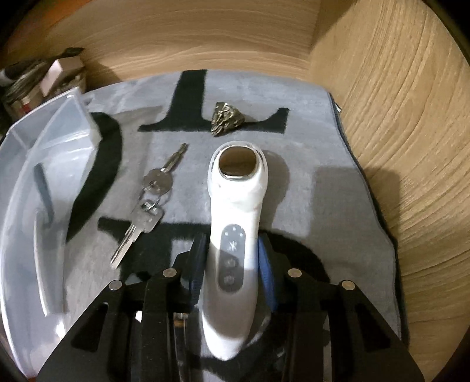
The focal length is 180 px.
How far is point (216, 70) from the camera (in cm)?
23.4
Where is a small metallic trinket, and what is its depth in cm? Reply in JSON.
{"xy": [227, 118], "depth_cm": 16.4}
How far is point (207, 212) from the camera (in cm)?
13.7
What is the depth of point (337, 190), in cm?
15.0
